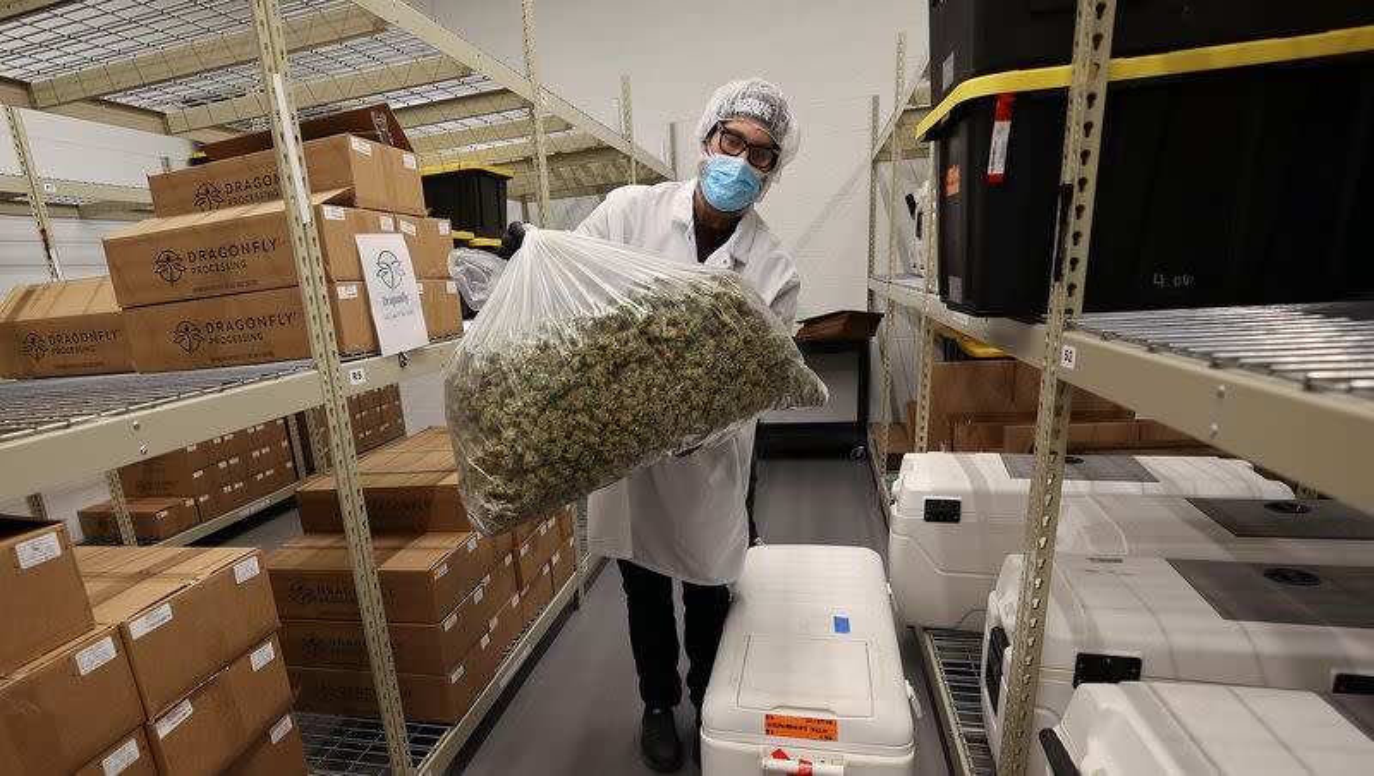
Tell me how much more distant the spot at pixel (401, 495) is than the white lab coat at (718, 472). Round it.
1 foot
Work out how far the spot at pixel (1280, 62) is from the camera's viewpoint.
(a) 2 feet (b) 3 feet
b
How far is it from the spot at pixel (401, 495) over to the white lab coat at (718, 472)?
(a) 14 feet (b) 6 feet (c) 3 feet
c
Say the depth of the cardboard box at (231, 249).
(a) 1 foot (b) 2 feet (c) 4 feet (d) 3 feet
c
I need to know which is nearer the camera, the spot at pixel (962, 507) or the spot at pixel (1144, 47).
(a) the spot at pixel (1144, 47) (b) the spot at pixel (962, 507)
a
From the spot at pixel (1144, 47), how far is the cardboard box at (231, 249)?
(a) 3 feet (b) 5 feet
b
